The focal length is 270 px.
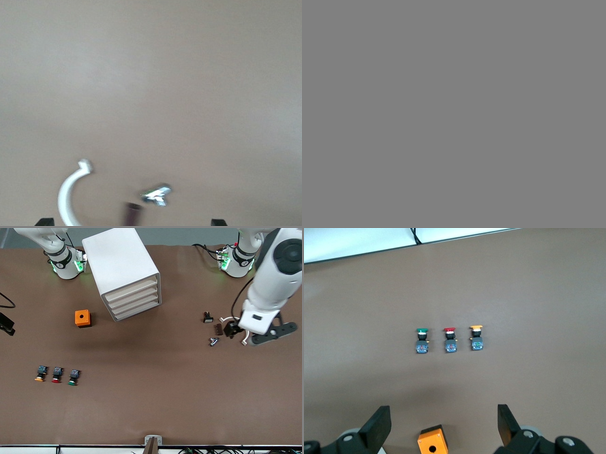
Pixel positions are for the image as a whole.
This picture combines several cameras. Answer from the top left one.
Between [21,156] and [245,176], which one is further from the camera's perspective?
[21,156]

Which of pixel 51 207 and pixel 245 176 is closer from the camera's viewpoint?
pixel 245 176

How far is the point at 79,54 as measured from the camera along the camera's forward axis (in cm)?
56.9

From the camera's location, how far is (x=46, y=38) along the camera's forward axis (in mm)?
579

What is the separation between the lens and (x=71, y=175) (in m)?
0.57

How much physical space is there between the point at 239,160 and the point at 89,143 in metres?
0.32

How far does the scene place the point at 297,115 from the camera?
1.685ft

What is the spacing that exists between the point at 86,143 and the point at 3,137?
197 millimetres

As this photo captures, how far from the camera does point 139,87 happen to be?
0.55m

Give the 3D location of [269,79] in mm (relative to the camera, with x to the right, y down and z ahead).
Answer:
(231, -64, 520)

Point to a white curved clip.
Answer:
[64,202]

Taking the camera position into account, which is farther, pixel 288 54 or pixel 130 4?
pixel 130 4

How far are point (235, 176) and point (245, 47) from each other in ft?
0.84

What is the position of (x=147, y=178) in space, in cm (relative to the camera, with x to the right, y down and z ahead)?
(-0.9, 14.0, 55.1)

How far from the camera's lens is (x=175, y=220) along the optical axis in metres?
0.54

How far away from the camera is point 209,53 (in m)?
0.54

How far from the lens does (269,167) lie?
520mm

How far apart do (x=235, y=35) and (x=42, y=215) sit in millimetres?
567
